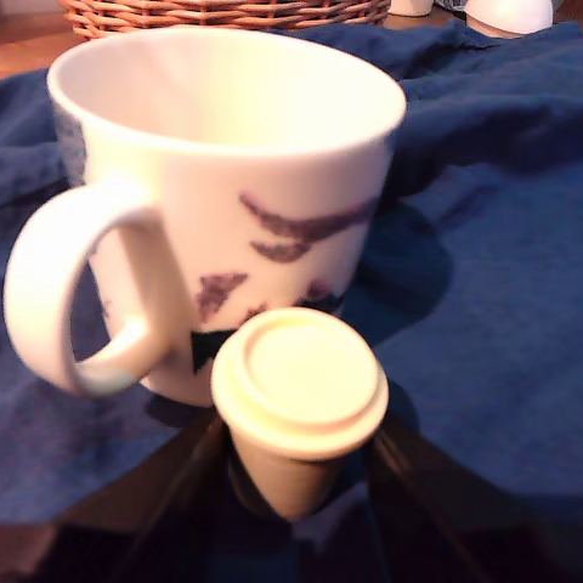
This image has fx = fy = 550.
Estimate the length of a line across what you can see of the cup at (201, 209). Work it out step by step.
True size ≈ 10.6 cm
Edges: (163, 395), (239, 30)
Apparent size = sqrt((239 - 163)^2 + (395 - 30)^2) = 373 px
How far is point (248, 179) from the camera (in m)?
0.10
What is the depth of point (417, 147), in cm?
20.8
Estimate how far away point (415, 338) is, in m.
0.18
